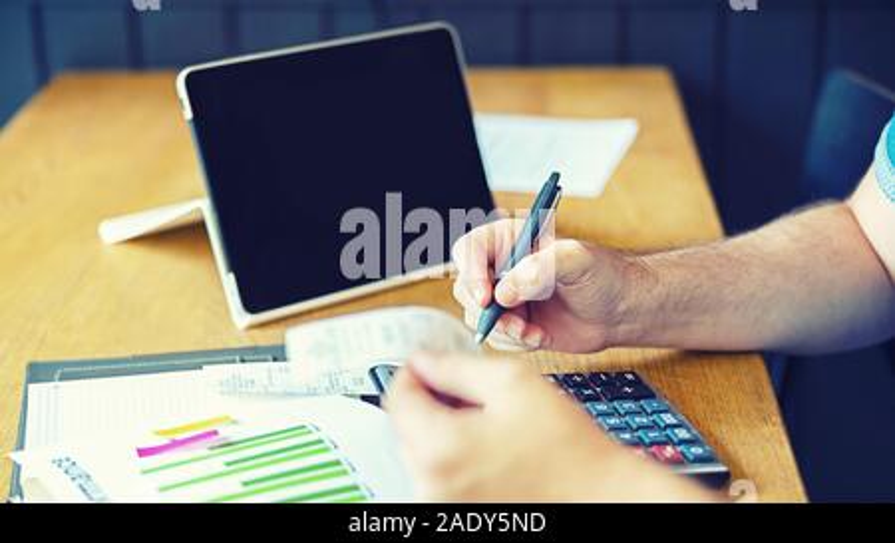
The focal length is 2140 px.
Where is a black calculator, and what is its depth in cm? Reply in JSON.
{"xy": [629, 420], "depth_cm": 136.5}
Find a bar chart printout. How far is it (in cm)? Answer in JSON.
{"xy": [259, 470], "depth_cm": 129.3}
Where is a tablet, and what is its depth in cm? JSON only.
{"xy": [333, 168], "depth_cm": 165.1}
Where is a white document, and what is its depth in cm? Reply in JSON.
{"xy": [148, 404], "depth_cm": 142.8}
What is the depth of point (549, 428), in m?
1.196
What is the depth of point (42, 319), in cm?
159.6
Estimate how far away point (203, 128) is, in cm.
159.1
